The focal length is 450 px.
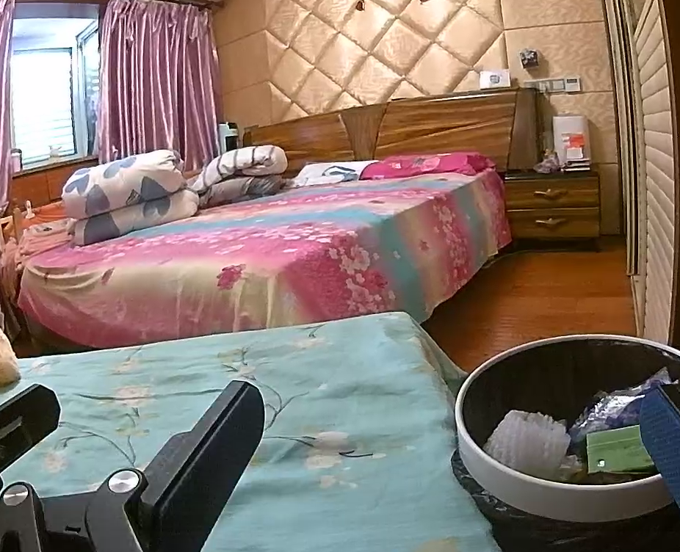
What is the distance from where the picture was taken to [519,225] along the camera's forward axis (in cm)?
204.5

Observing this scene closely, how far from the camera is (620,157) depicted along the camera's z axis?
6.314 ft

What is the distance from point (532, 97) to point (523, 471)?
221.0cm

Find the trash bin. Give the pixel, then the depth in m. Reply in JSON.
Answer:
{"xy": [587, 500], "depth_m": 0.184}

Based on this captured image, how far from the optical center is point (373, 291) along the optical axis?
1011 millimetres

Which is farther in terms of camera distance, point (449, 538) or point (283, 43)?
point (283, 43)

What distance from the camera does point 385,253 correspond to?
107.9cm

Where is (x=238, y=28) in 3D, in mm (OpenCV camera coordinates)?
(-834, -1757, 2961)

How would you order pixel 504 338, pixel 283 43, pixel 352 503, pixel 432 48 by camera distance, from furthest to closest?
pixel 283 43
pixel 432 48
pixel 504 338
pixel 352 503

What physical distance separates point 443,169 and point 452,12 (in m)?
1.020

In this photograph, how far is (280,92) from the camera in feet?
9.507

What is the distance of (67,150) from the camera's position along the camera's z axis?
9.575 ft

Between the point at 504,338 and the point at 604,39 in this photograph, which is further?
the point at 604,39

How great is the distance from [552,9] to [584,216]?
1.126 metres

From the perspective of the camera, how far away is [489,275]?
1.895m

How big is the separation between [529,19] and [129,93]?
7.926ft

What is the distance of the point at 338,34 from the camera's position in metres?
2.572

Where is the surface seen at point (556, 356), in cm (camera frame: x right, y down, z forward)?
(16.6, 6.5, 32.5)
